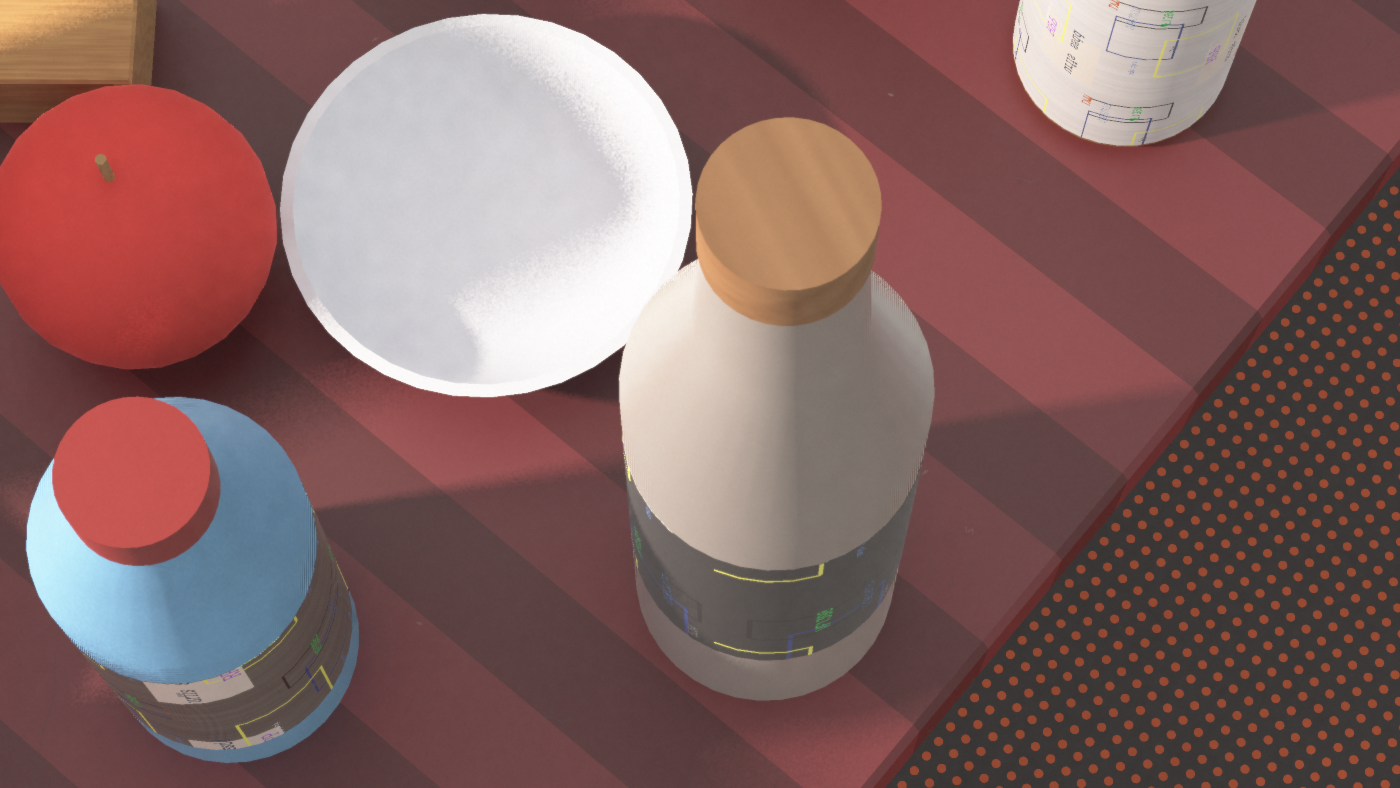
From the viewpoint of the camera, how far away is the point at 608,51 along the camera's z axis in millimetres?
725

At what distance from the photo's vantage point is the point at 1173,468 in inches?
54.62

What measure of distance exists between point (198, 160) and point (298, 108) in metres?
0.068

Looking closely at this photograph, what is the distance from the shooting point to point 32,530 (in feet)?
2.017

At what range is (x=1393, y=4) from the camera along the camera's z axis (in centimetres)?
75.7

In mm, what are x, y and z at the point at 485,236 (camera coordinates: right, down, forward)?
(-52, -38, 734)

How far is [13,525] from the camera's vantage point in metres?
0.716

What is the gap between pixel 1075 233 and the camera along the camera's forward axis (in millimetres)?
738

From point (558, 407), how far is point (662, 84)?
87 millimetres

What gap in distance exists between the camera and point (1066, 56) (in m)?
0.708

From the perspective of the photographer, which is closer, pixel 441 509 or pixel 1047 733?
pixel 441 509

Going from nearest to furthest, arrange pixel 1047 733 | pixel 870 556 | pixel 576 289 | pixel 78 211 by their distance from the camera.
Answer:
pixel 870 556, pixel 78 211, pixel 576 289, pixel 1047 733

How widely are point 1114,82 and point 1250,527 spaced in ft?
2.301

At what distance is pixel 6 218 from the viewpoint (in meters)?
0.686

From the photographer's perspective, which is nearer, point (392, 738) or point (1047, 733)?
point (392, 738)

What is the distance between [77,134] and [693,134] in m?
0.152

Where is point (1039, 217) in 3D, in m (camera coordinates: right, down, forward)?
(0.082, -0.043, 0.739)
